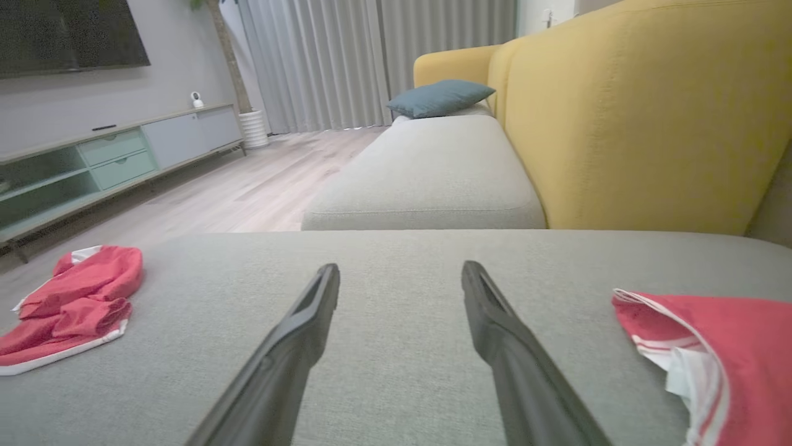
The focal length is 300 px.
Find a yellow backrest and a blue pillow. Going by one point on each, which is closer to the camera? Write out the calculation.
Yellow backrest: pixel (645, 113), depth ≈ 43.4 cm
Blue pillow: pixel (435, 100), depth ≈ 159.8 cm
Comparison: 43.4 < 159.8
Closer: yellow backrest
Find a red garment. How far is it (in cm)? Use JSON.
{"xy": [75, 311], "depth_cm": 35.1}
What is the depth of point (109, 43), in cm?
205.2
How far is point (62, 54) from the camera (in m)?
1.79
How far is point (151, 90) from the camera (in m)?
2.46
